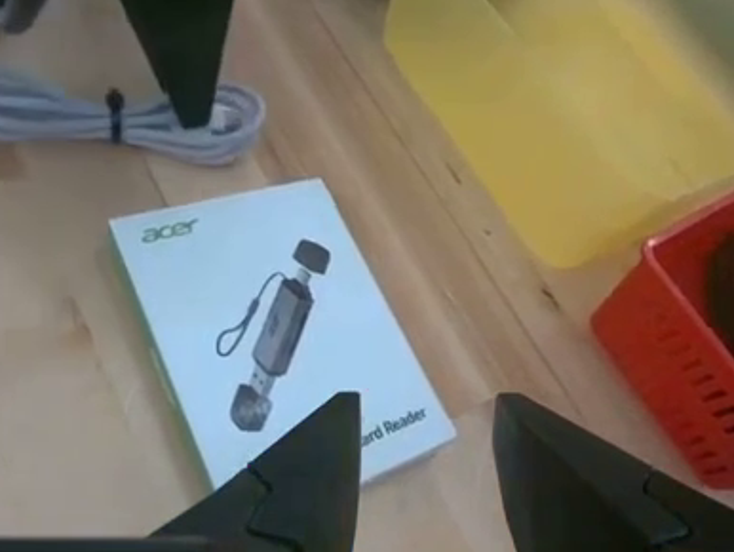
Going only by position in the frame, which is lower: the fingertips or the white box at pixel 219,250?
The fingertips
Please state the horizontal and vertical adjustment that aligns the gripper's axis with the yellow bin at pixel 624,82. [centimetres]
Right: 15.6 centimetres, up: 5.2 centimetres
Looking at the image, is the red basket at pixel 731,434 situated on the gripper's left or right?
Right
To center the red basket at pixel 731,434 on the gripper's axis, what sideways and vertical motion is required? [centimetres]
Right: 12.9 centimetres, down: 7.4 centimetres
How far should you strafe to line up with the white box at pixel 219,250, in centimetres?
Left: 6.4 centimetres
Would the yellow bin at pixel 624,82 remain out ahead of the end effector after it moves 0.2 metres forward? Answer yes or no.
Yes
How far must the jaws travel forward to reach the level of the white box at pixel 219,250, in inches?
4.5 inches
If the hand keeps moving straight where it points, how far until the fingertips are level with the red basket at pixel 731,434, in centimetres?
11.0 centimetres
